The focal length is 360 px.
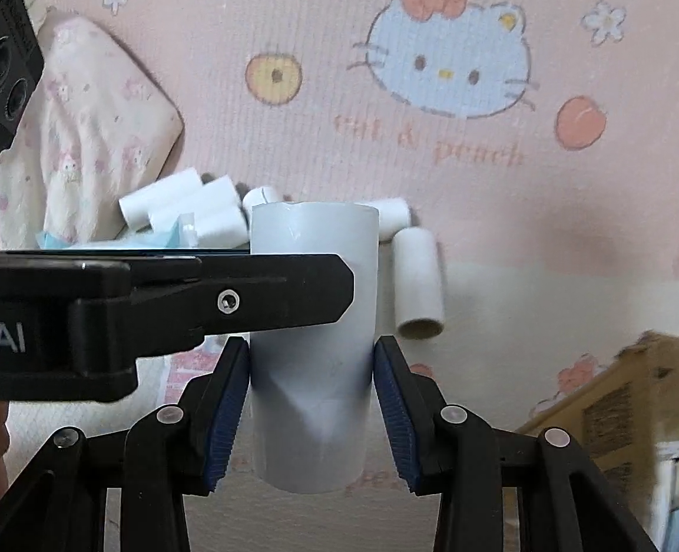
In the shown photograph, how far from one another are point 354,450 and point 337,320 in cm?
5.2

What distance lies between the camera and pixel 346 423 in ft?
0.363

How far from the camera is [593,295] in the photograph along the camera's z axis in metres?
0.350

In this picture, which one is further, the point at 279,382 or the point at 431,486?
the point at 279,382

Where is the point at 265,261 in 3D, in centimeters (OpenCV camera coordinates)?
(-1.7, -0.3, 8.2)

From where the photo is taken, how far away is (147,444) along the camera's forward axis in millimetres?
64

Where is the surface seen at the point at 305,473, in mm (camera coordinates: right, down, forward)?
(-10, 68, 110)

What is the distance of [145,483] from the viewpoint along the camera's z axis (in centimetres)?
5.4

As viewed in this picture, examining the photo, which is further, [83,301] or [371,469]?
[371,469]

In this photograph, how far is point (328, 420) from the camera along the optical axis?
4.24 inches

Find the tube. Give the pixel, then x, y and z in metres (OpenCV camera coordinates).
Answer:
[314,393], at (-0.007, 0.036, 0.106)

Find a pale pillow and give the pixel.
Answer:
(84, 142)

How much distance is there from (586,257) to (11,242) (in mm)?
668

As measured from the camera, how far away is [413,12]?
11.04 inches

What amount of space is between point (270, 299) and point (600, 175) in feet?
1.428

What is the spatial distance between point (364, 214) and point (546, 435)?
80mm

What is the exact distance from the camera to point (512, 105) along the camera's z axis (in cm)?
32.4

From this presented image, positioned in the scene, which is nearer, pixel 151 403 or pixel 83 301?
pixel 83 301

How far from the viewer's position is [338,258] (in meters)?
0.097
